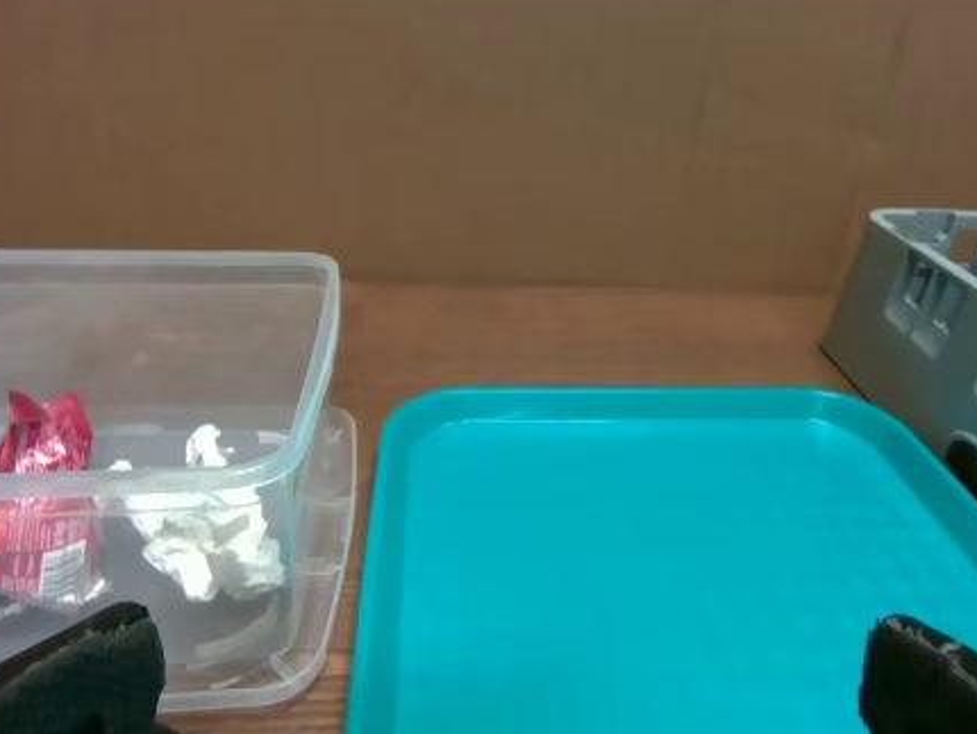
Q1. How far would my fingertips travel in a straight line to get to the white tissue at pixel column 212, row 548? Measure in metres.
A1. That's about 0.201 metres.

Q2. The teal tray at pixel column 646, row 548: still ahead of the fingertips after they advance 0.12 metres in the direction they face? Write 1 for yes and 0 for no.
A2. 1

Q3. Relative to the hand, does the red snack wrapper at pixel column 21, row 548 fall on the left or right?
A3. Left!

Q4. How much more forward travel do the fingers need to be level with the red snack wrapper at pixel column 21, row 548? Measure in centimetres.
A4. 13.7 centimetres from the fingertips.

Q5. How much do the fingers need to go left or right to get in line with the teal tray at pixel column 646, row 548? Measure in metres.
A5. 0.062 metres to the right, approximately.

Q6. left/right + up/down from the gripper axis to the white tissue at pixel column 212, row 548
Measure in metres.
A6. The alignment correction needed for the white tissue at pixel column 212, row 548 in the end effector's frame is 0.108 metres to the left and 0.097 metres down.

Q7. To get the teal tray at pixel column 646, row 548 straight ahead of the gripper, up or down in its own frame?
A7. In gripper coordinates, pointing straight at the teal tray at pixel column 646, row 548 requires the gripper to move down.

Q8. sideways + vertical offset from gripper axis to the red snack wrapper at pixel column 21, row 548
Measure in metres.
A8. Move the gripper 0.176 metres to the left and 0.095 metres down.

